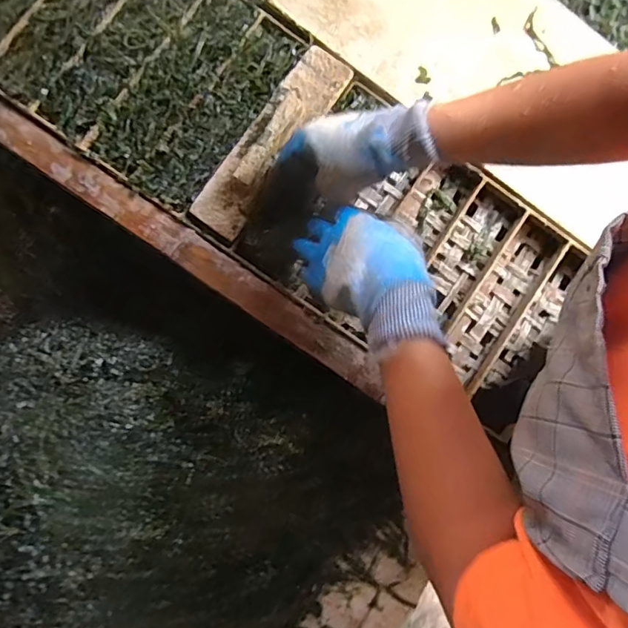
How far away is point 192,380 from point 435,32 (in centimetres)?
47.8

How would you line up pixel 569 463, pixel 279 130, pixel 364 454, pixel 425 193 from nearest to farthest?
pixel 569 463, pixel 279 130, pixel 425 193, pixel 364 454

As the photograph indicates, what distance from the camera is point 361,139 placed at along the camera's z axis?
400mm

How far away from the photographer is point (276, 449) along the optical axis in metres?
0.57

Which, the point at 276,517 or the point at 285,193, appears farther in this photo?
the point at 276,517

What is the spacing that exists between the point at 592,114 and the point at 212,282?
37.0cm

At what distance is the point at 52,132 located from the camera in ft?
1.69

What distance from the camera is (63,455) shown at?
0.53m

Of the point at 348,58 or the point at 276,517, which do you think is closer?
the point at 348,58

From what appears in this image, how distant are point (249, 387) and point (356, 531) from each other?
0.711ft

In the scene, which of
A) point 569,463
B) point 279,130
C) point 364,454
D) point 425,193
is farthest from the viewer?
point 364,454

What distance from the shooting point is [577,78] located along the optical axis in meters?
0.33

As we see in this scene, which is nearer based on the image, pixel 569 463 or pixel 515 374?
pixel 569 463

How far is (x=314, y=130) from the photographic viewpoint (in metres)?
0.42

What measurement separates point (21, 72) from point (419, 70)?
404 mm

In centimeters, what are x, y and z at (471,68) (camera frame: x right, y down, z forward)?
(17.8, -27.8, 53.3)

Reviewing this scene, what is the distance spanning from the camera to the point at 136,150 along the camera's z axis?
0.52 metres

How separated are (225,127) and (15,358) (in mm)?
357

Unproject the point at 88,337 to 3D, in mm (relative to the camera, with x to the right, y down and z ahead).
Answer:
(-258, 25, 614)

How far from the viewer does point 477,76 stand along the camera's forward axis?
531 mm

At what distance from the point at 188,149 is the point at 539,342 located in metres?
0.44

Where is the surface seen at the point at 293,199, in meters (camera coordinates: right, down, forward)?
(-0.018, -0.117, 0.501)

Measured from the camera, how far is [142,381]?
0.58 meters
